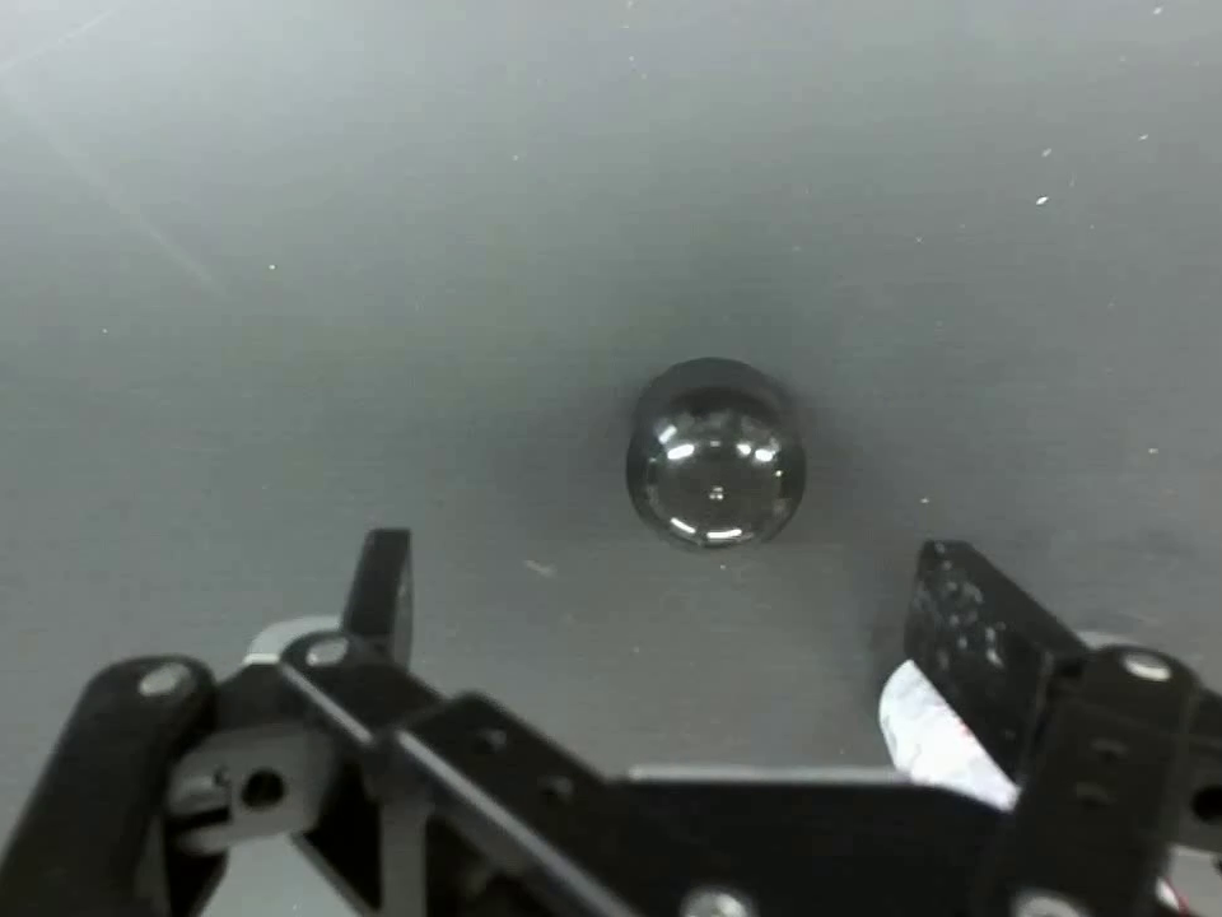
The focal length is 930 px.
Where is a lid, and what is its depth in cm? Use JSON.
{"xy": [716, 473], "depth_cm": 26.5}
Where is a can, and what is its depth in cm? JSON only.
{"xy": [932, 739], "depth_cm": 29.1}
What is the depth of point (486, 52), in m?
0.28
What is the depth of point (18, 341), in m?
0.35
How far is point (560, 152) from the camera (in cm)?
29.1
